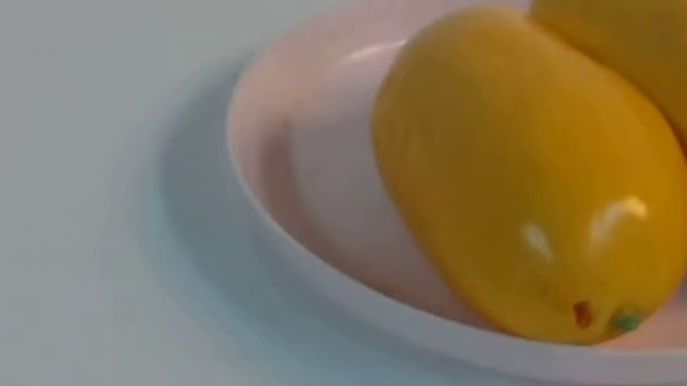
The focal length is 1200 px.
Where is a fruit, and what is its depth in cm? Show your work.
Position in the image: (538, 178)
Opposite edges: (438, 270), (627, 81)
Span in pixels = sqrt((627 - 438)^2 + (270 - 81)^2) = 267 px
Actual span ≈ 6.2 cm
Depth = focal length * actual span / span in pixels = 1200 * 6.2 / 267 = 27.9 cm
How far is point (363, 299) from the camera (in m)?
0.288
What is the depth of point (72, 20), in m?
0.422
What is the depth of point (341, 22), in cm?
38.4
